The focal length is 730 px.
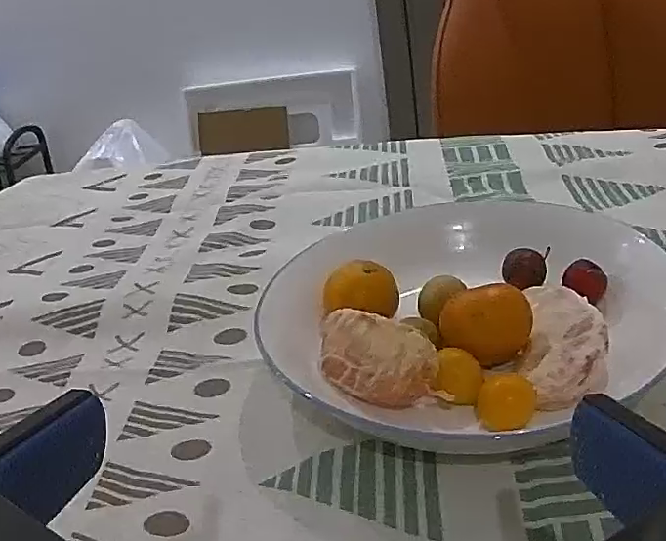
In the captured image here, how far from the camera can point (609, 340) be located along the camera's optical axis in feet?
1.059

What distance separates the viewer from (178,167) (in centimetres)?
69.9

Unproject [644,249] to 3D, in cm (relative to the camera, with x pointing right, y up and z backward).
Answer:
(16.4, 0.9, -36.0)

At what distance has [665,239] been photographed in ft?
1.444

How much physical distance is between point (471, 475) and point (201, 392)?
5.81 inches

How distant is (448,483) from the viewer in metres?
0.290

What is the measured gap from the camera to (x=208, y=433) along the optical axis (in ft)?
1.111

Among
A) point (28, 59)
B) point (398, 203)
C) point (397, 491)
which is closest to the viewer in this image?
point (397, 491)

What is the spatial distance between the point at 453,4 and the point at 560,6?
0.473 feet

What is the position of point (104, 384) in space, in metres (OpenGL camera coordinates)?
(-0.125, -0.064, -0.385)

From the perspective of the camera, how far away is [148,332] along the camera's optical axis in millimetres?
426

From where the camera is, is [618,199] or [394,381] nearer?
[394,381]

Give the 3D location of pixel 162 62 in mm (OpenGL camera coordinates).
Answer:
(-472, 572, -1922)

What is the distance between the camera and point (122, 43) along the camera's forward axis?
191.0 cm

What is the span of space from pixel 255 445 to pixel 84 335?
162 millimetres

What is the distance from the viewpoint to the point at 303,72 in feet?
6.119

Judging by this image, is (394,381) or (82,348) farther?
(82,348)

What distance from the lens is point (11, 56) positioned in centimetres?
196.5

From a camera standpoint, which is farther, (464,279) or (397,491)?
(464,279)

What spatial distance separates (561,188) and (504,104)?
33.4cm

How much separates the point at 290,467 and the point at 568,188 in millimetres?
327

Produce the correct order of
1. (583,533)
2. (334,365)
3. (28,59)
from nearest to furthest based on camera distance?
(583,533) < (334,365) < (28,59)

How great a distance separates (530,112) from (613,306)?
1.764 feet
